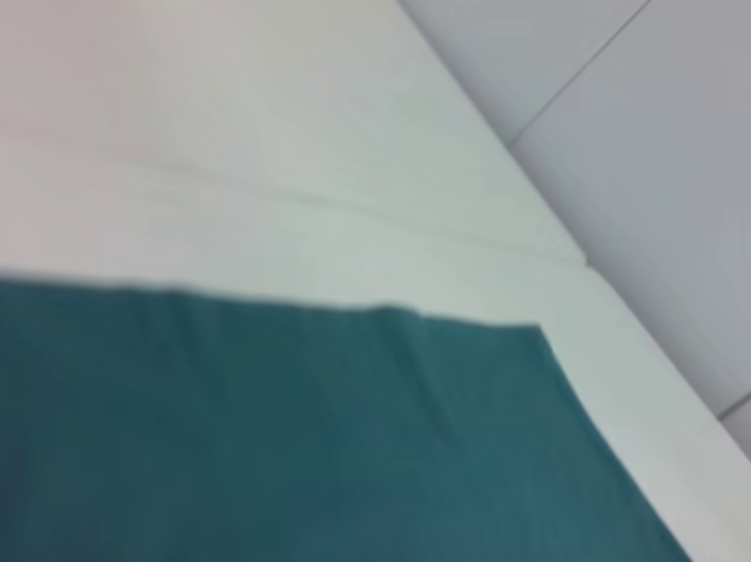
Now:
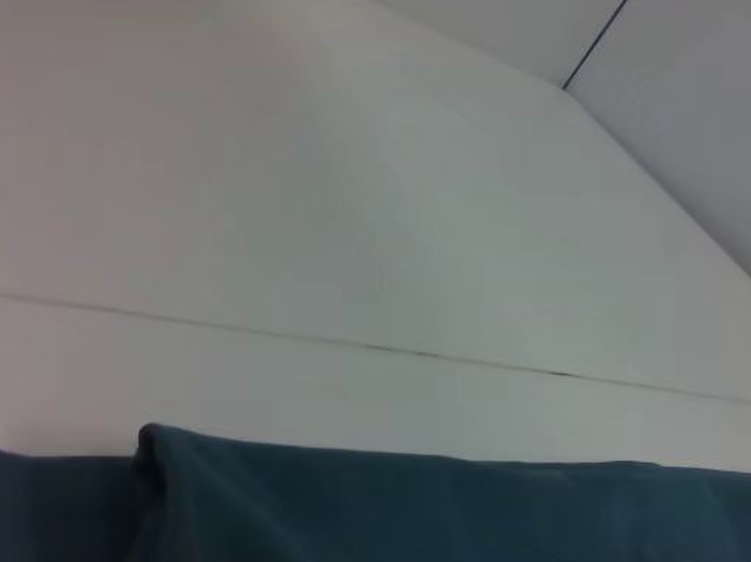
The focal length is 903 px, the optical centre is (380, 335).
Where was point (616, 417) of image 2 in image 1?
[358, 244]
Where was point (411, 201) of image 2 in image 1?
[173, 23]
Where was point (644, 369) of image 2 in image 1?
[388, 205]
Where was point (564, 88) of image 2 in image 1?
out of view
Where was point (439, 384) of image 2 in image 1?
[195, 200]
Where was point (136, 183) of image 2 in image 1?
out of view
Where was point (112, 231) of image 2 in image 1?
out of view
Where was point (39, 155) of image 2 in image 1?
out of view
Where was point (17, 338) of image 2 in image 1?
out of view
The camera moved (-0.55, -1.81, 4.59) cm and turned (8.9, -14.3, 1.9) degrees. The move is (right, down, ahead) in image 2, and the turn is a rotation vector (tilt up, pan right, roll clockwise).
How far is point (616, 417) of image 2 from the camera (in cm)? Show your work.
In image 1: (358, 244)
Lens distortion: small
Corrected for the turn = (358, 244) rotated by (-8.9, 14.3, -1.9) degrees = (586, 382)
Shift in y = 382 − 417 = -35 px
Pixels from centre = 382 − 335 = 47 px
Depth = (focal length × move down − pixels from centre × move ahead) ÷ shift = (903 × (-1.81) − 47 × 4.59) ÷ (-35) = (-1634.43 − 215.73) ÷ (-35) = -1850.16 ÷ (-35) = 52.9 cm
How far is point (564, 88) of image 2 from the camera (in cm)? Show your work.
In image 1: out of view, so can't triangulate
Estimated depth ≈ 118.0 cm
